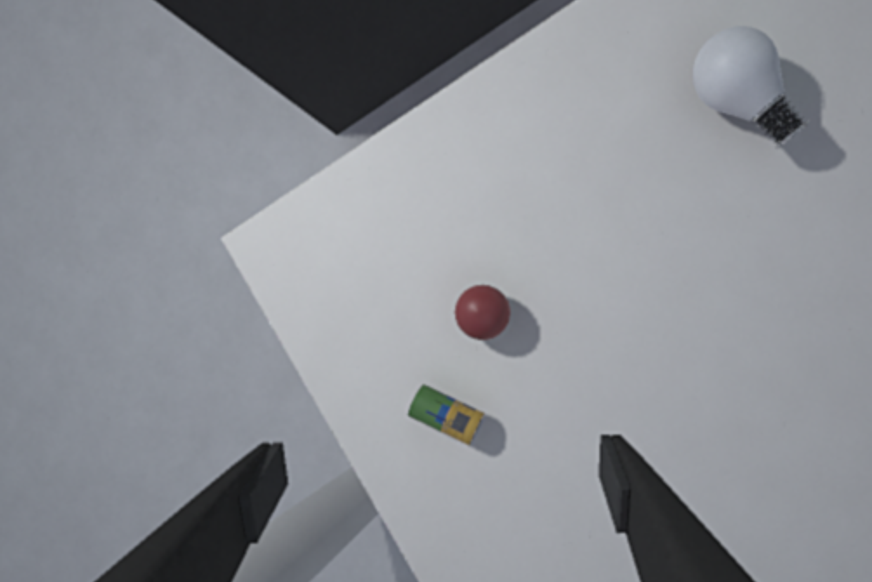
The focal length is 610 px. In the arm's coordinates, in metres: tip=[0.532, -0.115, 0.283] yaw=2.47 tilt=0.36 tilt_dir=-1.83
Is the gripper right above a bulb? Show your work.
Bulb: at (746, 80)
Spot straight below the gripper: (539, 356)
Gap right in the image ~ 0.136 m
Gap up in the image ~ 0.176 m
Image right, in the arm's axes = (cos(yaw), sin(yaw)) = (cos(2.47), sin(2.47)) = (-0.783, 0.622)
Image up, in the arm's axes = (-sin(yaw), cos(yaw)) = (-0.622, -0.783)
Move = gap right * image right + gap up * image up = 0.136 * (-0.783, 0.622) + 0.176 * (-0.622, -0.783) = (-0.216, -0.053) m
New position = tip + move = (0.532, -0.115) + (-0.216, -0.053) = (0.316, -0.168) m
Length of the move = sqrt((-0.216)**2 + (-0.053)**2) = 0.222 m
Lined up (within 0.02 m)? 0.222 >= 0.02, so no
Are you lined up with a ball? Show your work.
Ball: at (482, 311)
Spot straight below the gripper: (539, 356)
Gap right in the image ~ -0.036 m
Gap up in the image ~ 0.034 m
Image right, in the arm's axes = (cos(yaw), sin(yaw)) = (cos(2.47), sin(2.47)) = (-0.783, 0.622)
Image up, in the arm's axes = (-sin(yaw), cos(yaw)) = (-0.622, -0.783)
Move = gap right * image right + gap up * image up = -0.036 * (-0.783, 0.622) + 0.034 * (-0.622, -0.783) = (0.007, -0.049) m
New position = tip + move = (0.532, -0.115) + (0.007, -0.049) = (0.539, -0.164) m
Length of the move = sqrt(0.007**2 + (-0.049)**2) = 0.049 m
Lined up (within 0.02 m)? 0.049 >= 0.02, so no
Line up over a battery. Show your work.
Battery: at (445, 414)
Spot straight below the gripper: (539, 356)
Gap right in the image ~ -0.066 m
Gap up in the image ~ -0.038 m
Image right, in the arm's axes = (cos(yaw), sin(yaw)) = (cos(2.47), sin(2.47)) = (-0.783, 0.622)
Image up, in the arm's axes = (-sin(yaw), cos(yaw)) = (-0.622, -0.783)
Move = gap right * image right + gap up * image up = -0.066 * (-0.783, 0.622) + (-0.038) * (-0.622, -0.783) = (0.075, -0.011) m
New position = tip + move = (0.532, -0.115) + (0.075, -0.011) = (0.607, -0.126) m
Length of the move = sqrt(0.075**2 + (-0.011)**2) = 0.076 m
Already lined up (within 0.02 m)? 0.076 >= 0.02, so no
